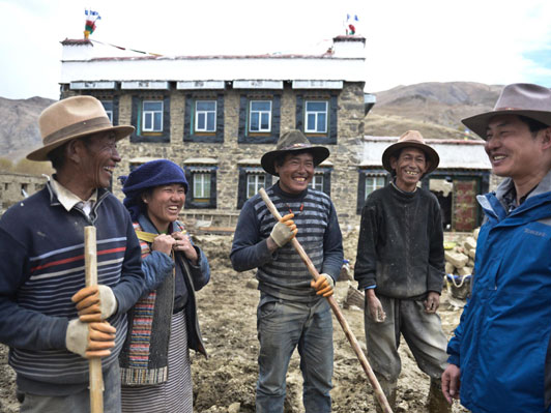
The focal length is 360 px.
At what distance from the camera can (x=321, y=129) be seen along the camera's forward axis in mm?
16893

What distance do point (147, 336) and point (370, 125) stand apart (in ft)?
172

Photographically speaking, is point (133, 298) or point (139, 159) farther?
point (139, 159)

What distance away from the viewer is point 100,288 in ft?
5.81

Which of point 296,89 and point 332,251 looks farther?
point 296,89

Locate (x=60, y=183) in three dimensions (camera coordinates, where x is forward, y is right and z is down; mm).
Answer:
(1912, -1129, -120)

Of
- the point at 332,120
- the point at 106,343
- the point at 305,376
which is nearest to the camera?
the point at 106,343

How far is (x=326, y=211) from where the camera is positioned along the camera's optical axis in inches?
128

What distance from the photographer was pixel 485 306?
6.10 feet

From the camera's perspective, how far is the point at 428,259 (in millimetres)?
3334

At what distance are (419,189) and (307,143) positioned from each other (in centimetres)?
118

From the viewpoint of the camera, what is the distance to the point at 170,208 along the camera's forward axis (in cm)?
259

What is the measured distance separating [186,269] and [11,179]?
22.4m

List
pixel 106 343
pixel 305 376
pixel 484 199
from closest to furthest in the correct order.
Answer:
pixel 106 343
pixel 484 199
pixel 305 376

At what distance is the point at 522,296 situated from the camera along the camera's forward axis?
1.67m

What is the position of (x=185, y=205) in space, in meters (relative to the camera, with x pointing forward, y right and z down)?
(17.70, -4.36, -0.05)

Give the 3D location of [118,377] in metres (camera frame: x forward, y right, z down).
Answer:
(2.07, -0.89, 0.97)

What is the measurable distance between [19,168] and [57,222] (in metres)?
45.2

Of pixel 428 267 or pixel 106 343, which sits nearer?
pixel 106 343

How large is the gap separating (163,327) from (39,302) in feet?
2.62

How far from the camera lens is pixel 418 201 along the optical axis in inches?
130

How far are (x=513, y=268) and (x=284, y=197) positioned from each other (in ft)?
5.98

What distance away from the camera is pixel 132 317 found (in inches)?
89.8
